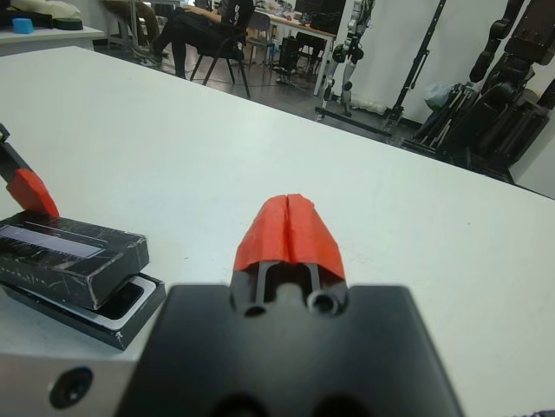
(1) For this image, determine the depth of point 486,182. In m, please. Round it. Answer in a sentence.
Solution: Point 486,182 is at a depth of 0.56 metres.
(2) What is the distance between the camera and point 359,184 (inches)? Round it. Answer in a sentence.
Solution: Point 359,184 has a depth from the camera of 17 inches.
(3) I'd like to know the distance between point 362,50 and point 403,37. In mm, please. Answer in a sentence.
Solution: Measured point to point, point 362,50 and point 403,37 are 441 millimetres apart.
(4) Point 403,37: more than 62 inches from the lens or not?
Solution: yes
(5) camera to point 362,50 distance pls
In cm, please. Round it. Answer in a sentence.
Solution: The camera is separated from point 362,50 by 277 centimetres.
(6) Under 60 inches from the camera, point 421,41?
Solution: no
